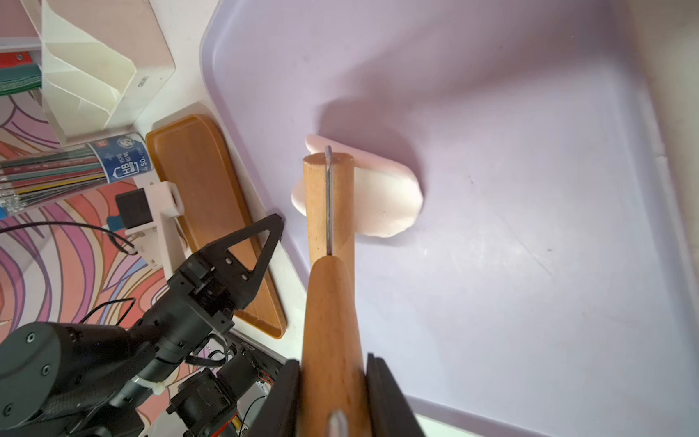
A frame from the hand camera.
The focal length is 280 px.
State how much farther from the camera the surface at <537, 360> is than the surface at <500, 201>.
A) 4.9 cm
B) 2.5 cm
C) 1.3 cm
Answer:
B)
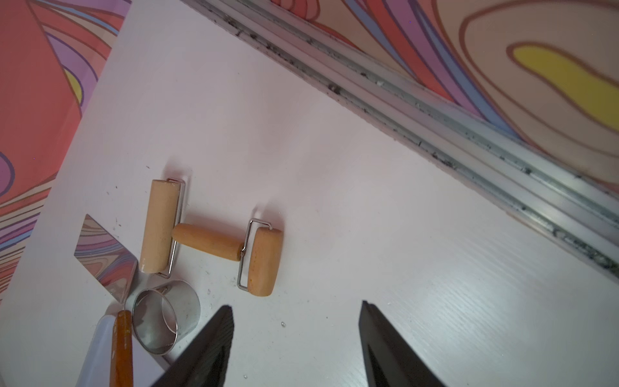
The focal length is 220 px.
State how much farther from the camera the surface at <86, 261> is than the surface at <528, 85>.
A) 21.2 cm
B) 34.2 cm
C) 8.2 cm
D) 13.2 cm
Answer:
A)
